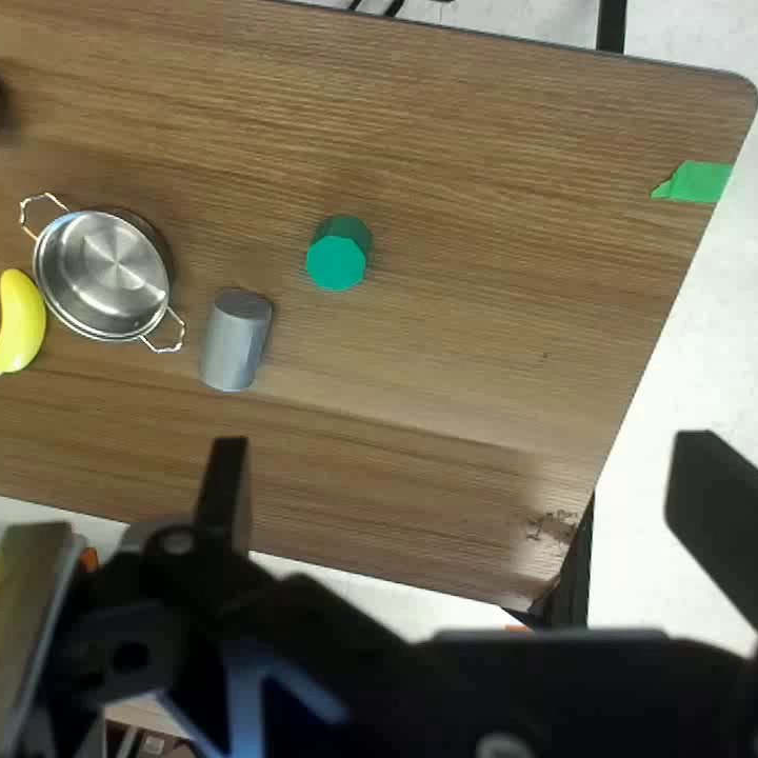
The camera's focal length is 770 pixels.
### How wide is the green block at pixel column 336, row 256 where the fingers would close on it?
38 mm

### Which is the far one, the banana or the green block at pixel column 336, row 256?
the banana

